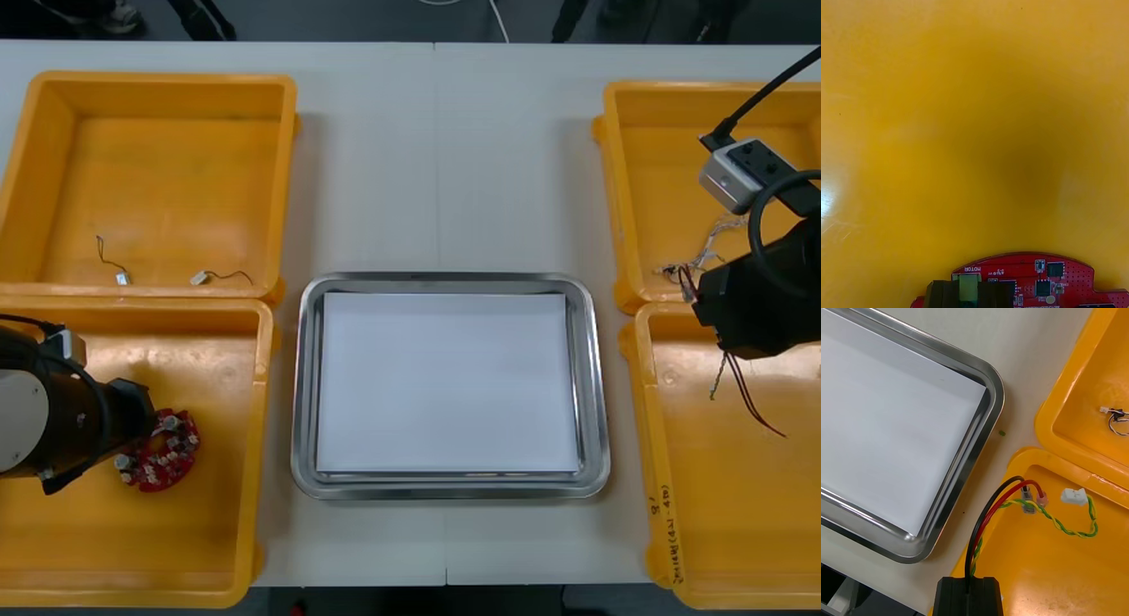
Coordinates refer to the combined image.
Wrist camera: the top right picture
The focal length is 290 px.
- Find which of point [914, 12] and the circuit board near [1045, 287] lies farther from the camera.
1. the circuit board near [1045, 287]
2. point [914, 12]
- 1
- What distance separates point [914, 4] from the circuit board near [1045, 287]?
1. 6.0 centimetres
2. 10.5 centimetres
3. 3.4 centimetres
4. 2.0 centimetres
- 2
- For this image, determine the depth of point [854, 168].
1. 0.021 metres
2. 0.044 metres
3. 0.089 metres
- 3
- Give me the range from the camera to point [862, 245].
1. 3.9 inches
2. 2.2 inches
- 1
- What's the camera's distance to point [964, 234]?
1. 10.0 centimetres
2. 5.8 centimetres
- 1
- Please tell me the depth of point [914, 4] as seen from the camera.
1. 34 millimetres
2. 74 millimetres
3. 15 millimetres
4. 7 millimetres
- 2
